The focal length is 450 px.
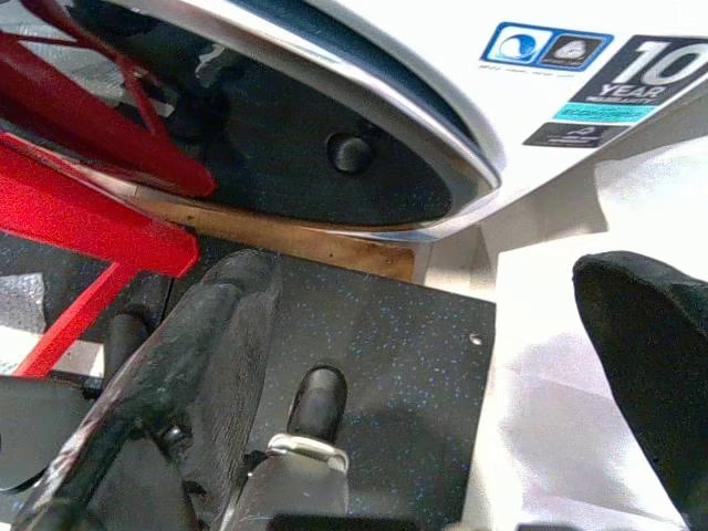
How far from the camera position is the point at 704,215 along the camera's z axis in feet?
0.756

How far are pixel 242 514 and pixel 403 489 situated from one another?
0.475 metres

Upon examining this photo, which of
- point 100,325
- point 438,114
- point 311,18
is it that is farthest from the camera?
point 100,325

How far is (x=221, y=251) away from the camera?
65.4 cm

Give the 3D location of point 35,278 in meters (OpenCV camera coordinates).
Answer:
(-0.463, 0.026, 0.633)

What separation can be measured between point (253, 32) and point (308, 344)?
0.520 m

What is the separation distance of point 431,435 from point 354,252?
30.1 centimetres

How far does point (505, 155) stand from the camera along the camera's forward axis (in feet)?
0.901

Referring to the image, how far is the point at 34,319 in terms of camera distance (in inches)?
24.62

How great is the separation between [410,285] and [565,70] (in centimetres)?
48.6

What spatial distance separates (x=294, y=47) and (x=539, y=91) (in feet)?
0.374

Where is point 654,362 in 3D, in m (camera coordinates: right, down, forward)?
(0.052, 0.018, 0.077)

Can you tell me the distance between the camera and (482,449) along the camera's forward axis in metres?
0.638

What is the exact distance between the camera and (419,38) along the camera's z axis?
6.85 inches

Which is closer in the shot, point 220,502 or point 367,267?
point 220,502

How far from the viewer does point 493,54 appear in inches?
7.12

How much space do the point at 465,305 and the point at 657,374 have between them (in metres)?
0.596

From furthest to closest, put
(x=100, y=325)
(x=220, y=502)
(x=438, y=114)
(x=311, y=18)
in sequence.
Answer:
1. (x=100, y=325)
2. (x=438, y=114)
3. (x=311, y=18)
4. (x=220, y=502)

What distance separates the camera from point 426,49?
18.0 centimetres

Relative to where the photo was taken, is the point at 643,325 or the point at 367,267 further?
the point at 367,267

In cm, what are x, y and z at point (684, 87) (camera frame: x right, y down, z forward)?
(15.2, -8.0, 20.6)

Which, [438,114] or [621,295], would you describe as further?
[438,114]

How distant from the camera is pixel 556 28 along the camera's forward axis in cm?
16.6
